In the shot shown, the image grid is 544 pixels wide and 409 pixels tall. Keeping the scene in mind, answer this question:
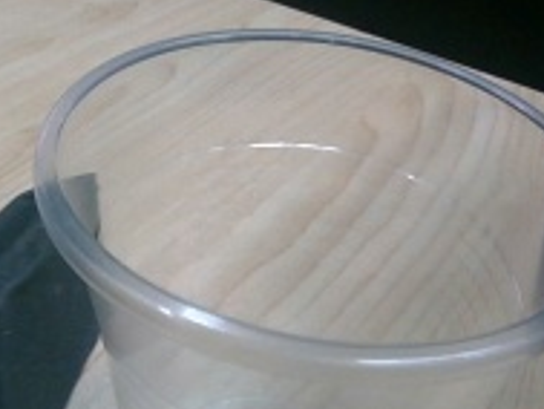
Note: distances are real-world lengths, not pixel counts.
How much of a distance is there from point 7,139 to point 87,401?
0.398ft

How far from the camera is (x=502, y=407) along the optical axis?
0.533 ft

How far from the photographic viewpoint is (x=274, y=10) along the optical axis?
0.362 m

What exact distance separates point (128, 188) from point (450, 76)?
0.067 meters

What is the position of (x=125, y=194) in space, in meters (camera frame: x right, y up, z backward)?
(-0.029, 0.002, -0.122)

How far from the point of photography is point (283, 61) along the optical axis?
5.18 inches

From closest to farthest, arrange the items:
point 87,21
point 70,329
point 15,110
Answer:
point 70,329, point 15,110, point 87,21

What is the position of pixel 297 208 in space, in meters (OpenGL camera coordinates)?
(0.009, -0.001, -0.218)

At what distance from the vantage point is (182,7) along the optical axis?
350mm

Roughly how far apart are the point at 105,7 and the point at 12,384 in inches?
11.91

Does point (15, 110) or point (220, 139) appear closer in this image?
point (220, 139)

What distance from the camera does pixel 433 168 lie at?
0.132 metres

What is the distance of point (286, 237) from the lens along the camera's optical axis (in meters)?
0.206

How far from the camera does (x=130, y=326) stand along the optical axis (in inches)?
2.85

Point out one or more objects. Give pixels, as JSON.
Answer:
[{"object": "single clear plastic cup", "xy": [318, 286]}]

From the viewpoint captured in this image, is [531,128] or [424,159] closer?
[531,128]

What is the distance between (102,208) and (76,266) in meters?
0.036

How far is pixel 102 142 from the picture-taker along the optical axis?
0.339 feet
